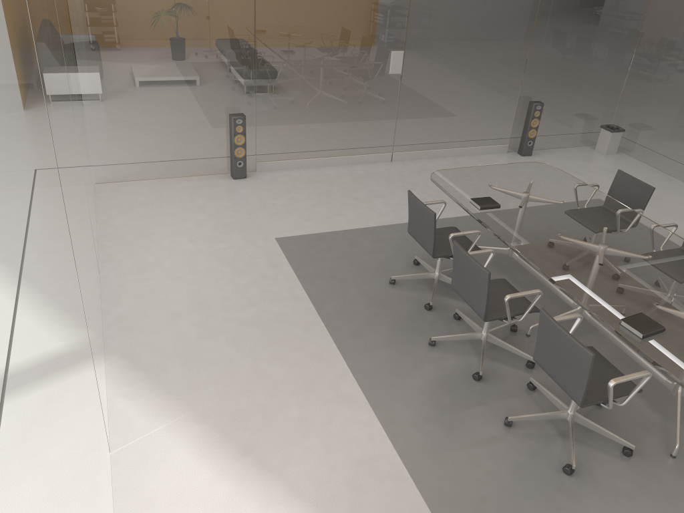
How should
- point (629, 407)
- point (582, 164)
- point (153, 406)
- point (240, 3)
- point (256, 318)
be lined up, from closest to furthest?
point (153, 406) < point (629, 407) < point (256, 318) < point (240, 3) < point (582, 164)

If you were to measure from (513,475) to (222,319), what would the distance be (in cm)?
223

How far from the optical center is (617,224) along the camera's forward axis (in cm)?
451

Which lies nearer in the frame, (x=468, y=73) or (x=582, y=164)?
(x=468, y=73)

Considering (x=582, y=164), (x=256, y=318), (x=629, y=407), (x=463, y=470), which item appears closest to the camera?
(x=463, y=470)

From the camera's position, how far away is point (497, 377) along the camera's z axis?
398 centimetres

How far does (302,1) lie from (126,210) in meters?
2.74

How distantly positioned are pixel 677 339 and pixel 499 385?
111 centimetres

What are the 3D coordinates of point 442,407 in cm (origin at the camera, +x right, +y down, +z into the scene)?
(63, 95, 370)

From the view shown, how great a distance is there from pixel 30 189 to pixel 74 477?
80 cm

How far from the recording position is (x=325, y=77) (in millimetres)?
6503

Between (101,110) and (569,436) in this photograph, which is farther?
(101,110)

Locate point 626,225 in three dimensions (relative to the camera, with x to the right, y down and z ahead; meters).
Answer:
(2.17, -0.24, 4.51)

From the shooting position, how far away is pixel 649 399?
12.8ft

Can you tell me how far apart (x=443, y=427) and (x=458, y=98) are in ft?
15.7

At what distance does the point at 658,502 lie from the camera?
10.5ft

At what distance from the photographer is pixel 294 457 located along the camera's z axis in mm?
3291

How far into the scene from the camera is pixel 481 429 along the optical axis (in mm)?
3565

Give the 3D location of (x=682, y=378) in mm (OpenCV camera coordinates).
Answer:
(1716, 615, 2988)

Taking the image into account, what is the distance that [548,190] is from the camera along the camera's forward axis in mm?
4993

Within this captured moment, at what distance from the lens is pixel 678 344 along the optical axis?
127 inches

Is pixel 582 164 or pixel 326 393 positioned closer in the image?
pixel 326 393

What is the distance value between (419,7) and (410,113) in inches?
47.1
